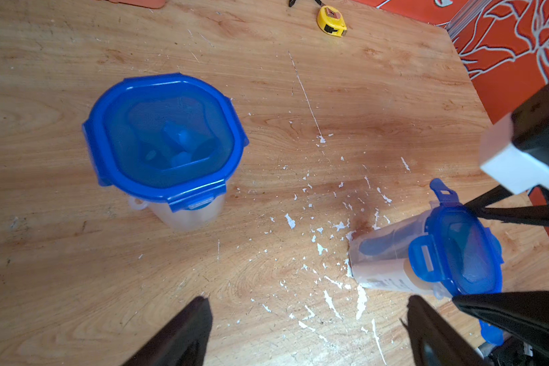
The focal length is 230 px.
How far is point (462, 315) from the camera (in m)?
0.359
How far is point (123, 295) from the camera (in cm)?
21.6
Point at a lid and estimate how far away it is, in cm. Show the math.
Position in the image: (167, 140)
Edges: (142, 199), (187, 76)
Size in pixels = √((187 − 142)² + (199 − 76)²) = 131 px
Physical size ≈ 8.4 cm
Depth = focal length × physical size ÷ size in pixels = 230 × 8.4 ÷ 131 = 14.7 cm
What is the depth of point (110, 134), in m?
0.129
